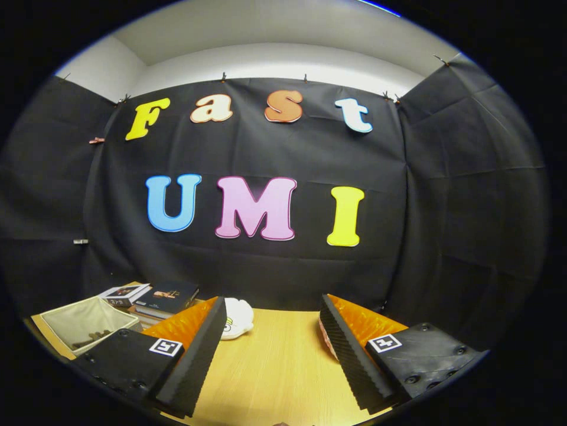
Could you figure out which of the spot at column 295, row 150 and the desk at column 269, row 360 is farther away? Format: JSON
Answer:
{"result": "spot at column 295, row 150"}
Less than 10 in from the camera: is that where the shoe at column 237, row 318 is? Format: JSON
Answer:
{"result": false}
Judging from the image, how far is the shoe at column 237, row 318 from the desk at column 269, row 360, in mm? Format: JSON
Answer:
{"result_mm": 190}
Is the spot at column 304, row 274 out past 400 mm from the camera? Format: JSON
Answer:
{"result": true}
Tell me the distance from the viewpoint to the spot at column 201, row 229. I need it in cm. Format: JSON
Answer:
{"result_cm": 85.8}
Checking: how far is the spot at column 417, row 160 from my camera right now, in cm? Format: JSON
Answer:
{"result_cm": 82.7}
